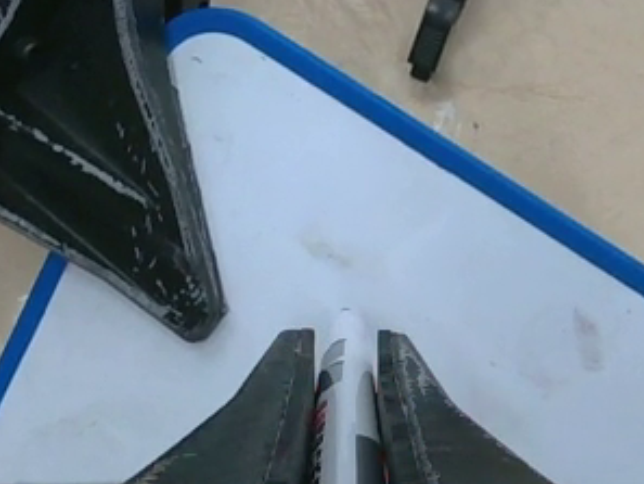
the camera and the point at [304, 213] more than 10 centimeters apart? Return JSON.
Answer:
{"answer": true}
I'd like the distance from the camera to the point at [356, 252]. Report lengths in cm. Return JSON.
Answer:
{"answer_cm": 19.7}
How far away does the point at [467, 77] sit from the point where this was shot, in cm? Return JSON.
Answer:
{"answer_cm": 37.8}
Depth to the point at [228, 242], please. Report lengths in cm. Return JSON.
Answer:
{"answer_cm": 20.5}
